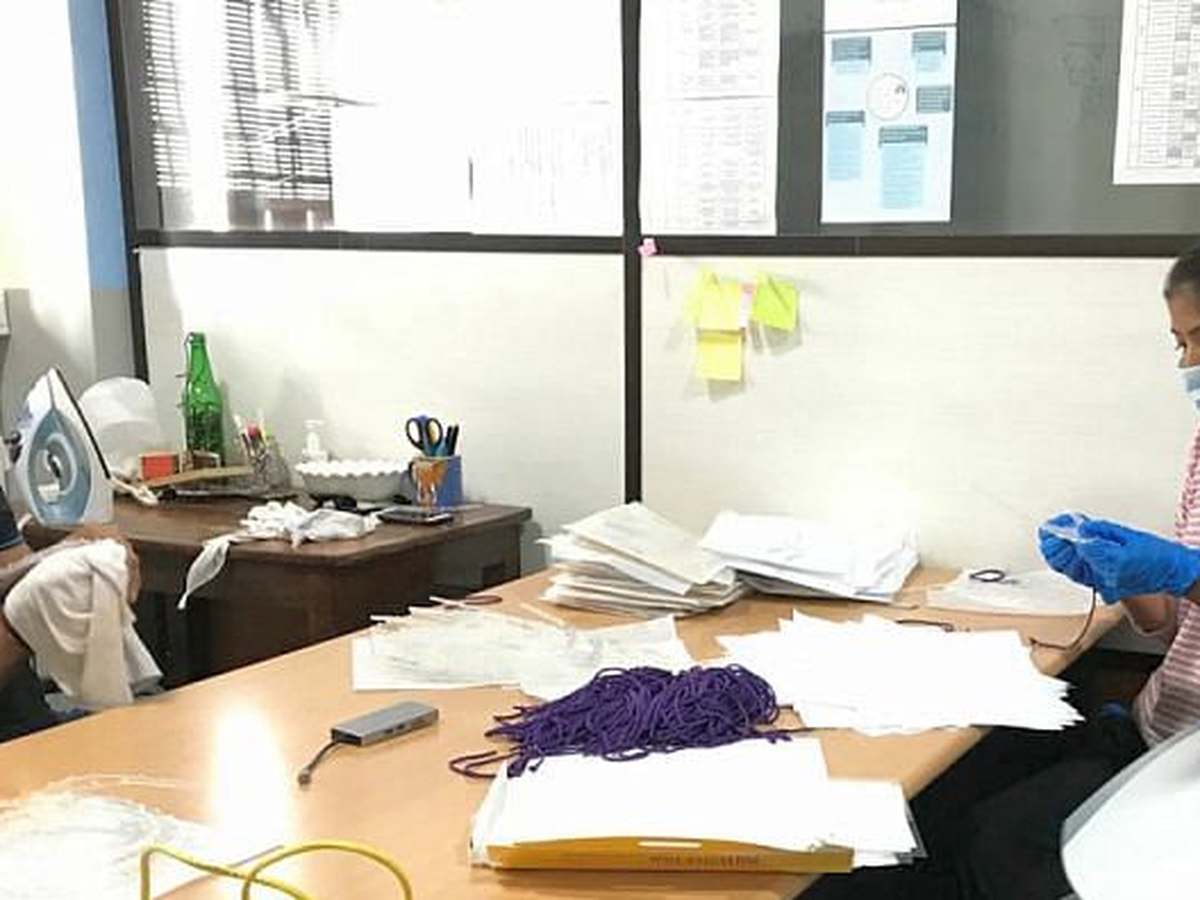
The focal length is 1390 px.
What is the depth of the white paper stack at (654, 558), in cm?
215.2
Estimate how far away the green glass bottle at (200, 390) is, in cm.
305.7
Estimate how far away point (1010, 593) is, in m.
2.206
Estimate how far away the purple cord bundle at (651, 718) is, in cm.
149.4
